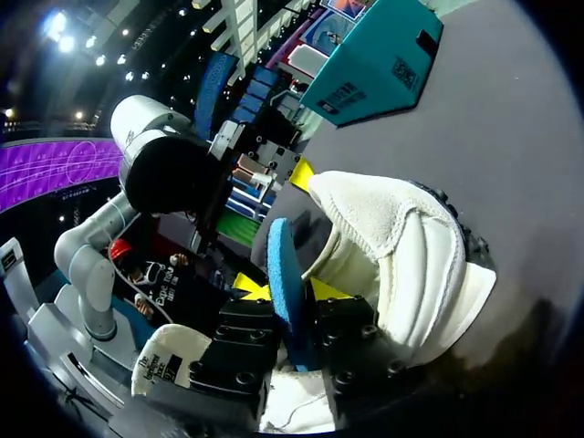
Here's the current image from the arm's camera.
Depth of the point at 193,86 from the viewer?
4.91m.
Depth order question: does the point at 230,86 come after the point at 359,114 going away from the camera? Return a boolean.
True
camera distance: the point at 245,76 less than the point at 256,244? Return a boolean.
False
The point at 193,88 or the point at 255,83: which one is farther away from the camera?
The more distant is the point at 255,83.
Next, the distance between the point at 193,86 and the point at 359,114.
7.04m or so.
